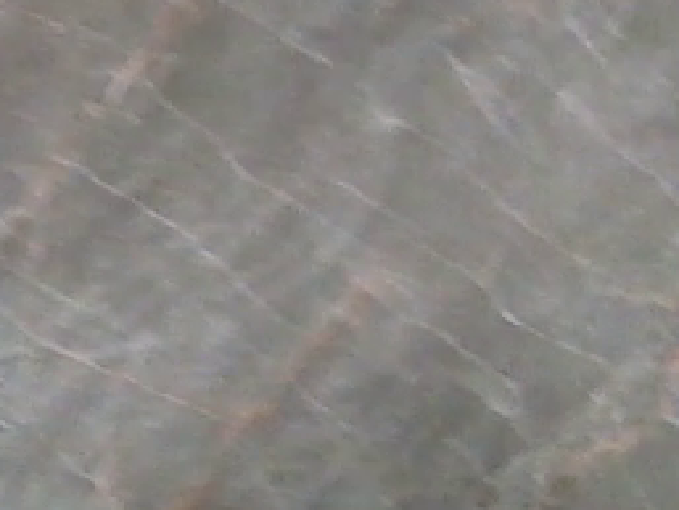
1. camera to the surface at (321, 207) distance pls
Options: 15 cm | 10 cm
15 cm
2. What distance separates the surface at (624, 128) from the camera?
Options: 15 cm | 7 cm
15 cm
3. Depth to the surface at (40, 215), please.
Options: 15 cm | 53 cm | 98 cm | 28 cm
15 cm
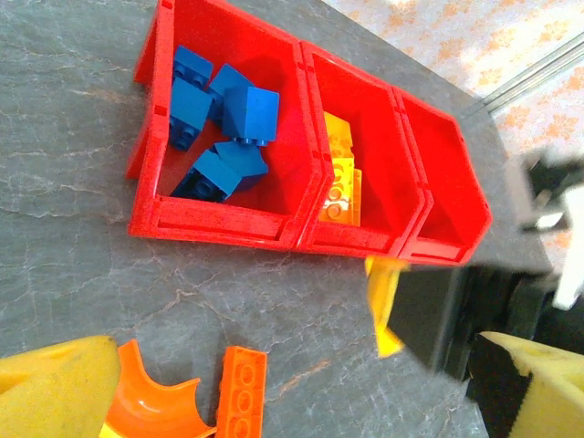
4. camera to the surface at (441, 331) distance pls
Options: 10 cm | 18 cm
18 cm
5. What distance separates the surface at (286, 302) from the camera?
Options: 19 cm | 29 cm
29 cm
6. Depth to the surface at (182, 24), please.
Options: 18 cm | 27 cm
27 cm
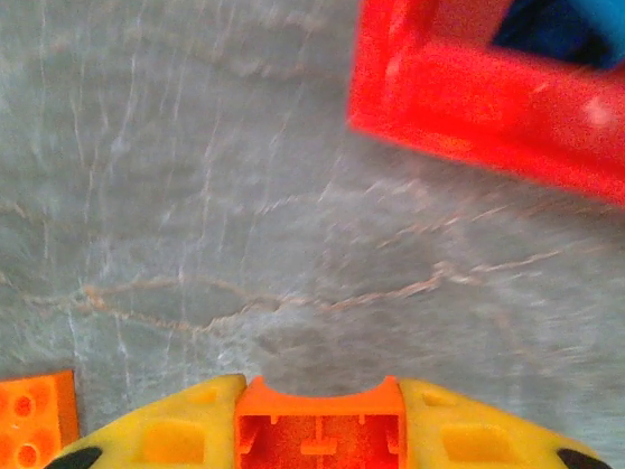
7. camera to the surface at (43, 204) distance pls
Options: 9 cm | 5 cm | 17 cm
17 cm
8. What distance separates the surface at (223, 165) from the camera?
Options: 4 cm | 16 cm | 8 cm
16 cm
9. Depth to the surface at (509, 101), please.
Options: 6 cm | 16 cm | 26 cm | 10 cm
10 cm
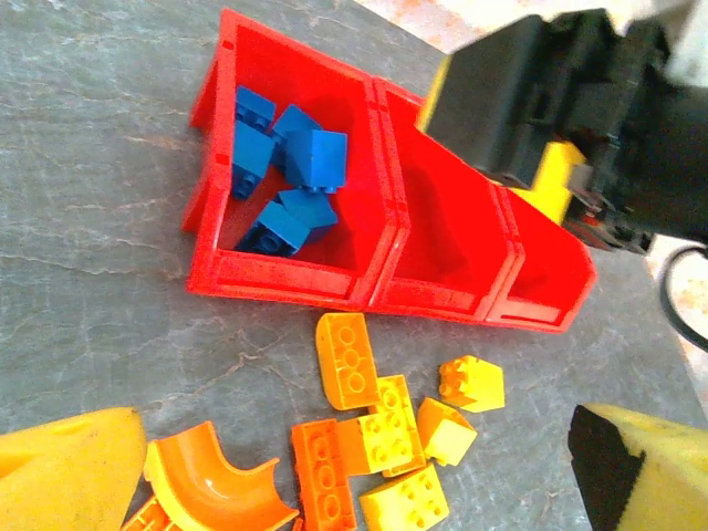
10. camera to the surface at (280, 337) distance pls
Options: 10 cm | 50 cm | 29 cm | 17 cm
29 cm
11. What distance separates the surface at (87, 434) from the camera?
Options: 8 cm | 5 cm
8 cm
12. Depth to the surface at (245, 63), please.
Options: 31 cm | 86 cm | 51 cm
31 cm
